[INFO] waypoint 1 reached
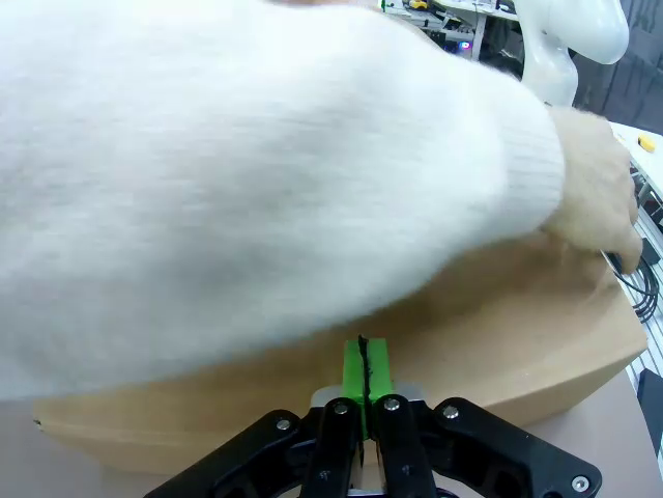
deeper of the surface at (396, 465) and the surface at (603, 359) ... surface at (603, 359)
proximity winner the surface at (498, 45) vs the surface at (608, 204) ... surface at (608, 204)
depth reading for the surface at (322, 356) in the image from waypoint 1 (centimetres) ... 17
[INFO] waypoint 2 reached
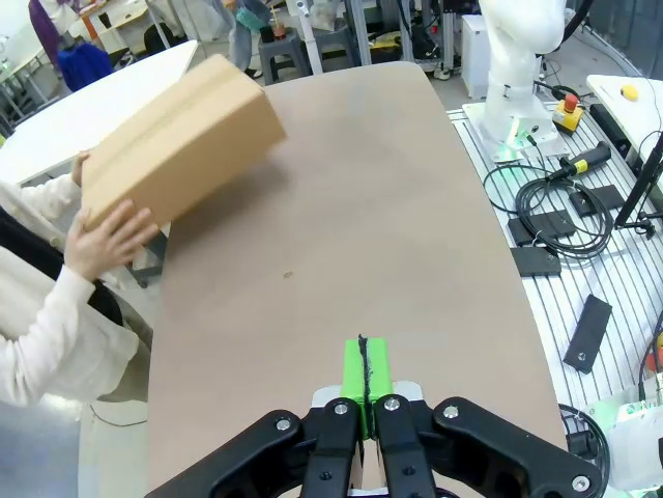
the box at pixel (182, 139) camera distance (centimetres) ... 51
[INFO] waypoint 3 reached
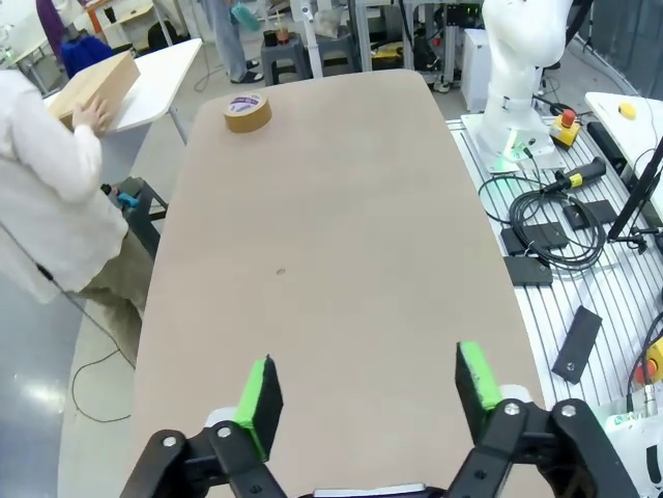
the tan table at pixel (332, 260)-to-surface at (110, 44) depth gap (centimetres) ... 250
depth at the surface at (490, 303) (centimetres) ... 52
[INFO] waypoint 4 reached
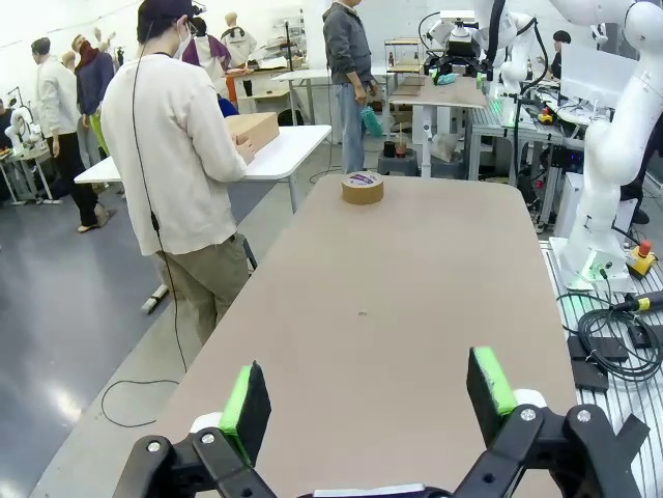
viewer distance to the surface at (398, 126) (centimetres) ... 394
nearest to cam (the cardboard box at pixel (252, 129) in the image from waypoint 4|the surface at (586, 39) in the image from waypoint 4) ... cardboard box at pixel (252, 129) in the image from waypoint 4
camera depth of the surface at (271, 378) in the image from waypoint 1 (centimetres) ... 16
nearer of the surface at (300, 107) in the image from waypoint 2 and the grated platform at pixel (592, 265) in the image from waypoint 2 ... grated platform at pixel (592, 265) in the image from waypoint 2
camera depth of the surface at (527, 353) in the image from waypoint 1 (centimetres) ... 17
